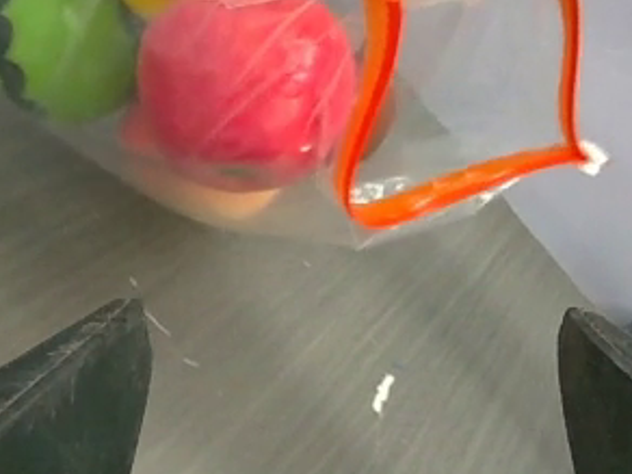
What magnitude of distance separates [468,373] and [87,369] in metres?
0.48

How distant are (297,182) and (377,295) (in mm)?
251

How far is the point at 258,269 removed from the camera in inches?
19.94

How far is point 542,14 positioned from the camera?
0.32 metres

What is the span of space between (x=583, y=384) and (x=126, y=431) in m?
0.07

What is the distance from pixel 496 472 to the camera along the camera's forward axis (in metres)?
0.54

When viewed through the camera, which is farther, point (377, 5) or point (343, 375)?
point (343, 375)

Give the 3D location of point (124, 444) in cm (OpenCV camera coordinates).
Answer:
(-3.0, 3.3, 13.6)

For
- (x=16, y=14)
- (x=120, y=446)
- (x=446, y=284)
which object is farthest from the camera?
(x=446, y=284)

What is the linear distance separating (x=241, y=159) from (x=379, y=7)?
3.32 inches

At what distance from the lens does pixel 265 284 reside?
1.649 feet

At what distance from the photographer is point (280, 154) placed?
1.018ft

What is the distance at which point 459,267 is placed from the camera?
63.6 centimetres

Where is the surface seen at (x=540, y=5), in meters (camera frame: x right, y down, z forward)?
(0.085, -0.088, 0.317)

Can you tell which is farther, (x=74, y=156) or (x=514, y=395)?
(x=514, y=395)

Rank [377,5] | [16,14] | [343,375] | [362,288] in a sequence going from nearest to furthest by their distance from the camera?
[377,5], [16,14], [343,375], [362,288]

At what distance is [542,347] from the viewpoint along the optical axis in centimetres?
64.9

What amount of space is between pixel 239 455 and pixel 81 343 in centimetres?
32.1

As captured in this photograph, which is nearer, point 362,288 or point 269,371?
point 269,371

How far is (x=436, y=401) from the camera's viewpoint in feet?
1.77

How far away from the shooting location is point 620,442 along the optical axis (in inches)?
4.37

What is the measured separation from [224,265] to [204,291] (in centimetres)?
2.5

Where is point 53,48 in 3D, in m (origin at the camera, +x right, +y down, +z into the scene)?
(-0.108, -0.078, 0.355)
